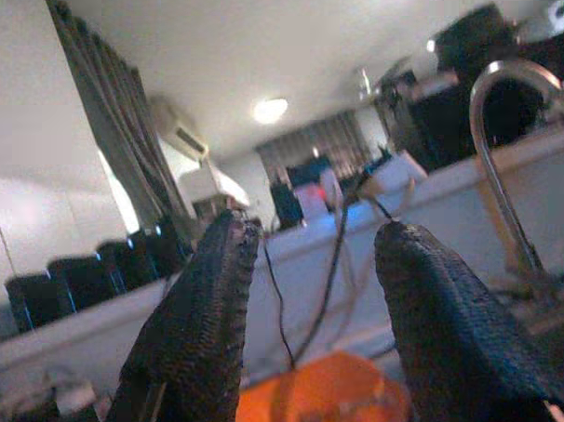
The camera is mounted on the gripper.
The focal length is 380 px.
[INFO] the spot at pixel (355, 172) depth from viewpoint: 24.5 inches.
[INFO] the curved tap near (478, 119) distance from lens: 20.1 inches.
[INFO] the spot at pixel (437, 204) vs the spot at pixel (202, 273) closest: The spot at pixel (202, 273).
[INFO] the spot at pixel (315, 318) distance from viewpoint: 22.8 inches.
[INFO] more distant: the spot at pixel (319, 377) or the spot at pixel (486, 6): The spot at pixel (486, 6).
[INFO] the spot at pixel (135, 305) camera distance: 23.5 inches.
